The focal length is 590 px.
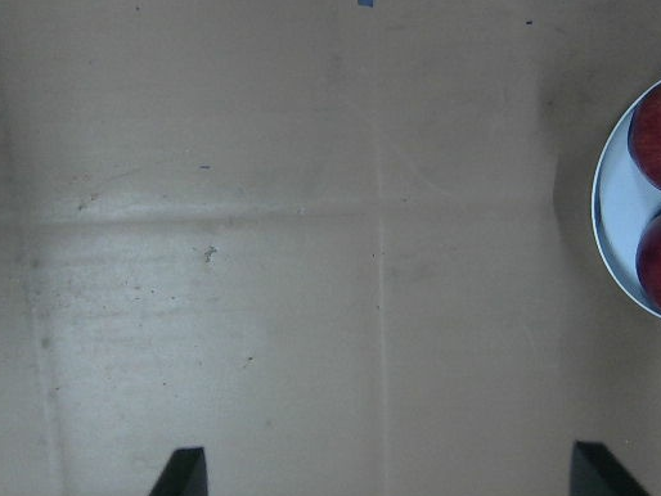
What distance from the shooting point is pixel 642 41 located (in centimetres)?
38.8

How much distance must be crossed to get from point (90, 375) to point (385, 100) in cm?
29.0

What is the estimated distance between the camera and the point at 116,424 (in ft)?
1.467

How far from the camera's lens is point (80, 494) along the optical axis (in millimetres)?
458

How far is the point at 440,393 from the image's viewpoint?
435mm

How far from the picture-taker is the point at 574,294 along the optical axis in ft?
1.375

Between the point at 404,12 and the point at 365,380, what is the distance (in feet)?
0.848

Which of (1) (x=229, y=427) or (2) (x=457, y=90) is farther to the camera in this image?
(1) (x=229, y=427)

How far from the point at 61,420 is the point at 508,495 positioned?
34.0 centimetres

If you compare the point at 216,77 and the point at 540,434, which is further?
the point at 540,434

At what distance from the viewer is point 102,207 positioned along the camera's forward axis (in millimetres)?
419

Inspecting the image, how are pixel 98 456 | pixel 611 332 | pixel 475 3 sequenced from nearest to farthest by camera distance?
pixel 475 3, pixel 611 332, pixel 98 456

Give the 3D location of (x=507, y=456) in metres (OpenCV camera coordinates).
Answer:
(0.132, 0.156, 0.442)

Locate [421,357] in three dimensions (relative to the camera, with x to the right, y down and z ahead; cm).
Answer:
(6.6, 8.0, 43.1)

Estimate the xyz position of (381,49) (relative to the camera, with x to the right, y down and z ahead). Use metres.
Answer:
(0.034, -0.133, 0.395)

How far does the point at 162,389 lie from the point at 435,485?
0.215m

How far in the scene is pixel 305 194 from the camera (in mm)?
413

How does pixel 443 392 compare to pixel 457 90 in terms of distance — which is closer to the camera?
pixel 457 90

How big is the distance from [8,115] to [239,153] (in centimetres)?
16.0

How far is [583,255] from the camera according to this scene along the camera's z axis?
0.414m

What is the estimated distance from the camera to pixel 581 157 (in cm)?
40.2

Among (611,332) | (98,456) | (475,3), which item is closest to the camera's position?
(475,3)

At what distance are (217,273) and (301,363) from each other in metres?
0.089
